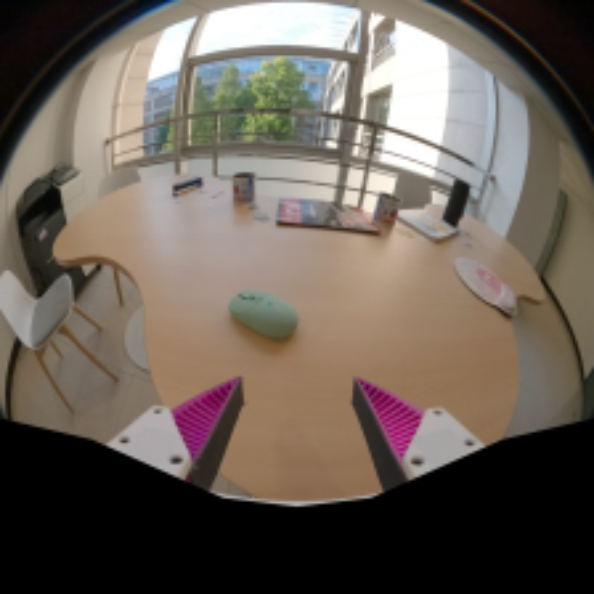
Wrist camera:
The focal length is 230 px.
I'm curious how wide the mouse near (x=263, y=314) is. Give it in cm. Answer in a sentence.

The width of the mouse near (x=263, y=314) is 5.4 centimetres.

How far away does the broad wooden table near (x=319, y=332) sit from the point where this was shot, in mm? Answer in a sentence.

The estimated depth of the broad wooden table near (x=319, y=332) from the camera is 318 millimetres.

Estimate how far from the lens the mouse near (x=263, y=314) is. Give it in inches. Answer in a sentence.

The depth of the mouse near (x=263, y=314) is 11.8 inches.

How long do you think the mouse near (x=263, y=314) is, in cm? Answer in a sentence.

The span of the mouse near (x=263, y=314) along its longest direction is 10.1 centimetres.

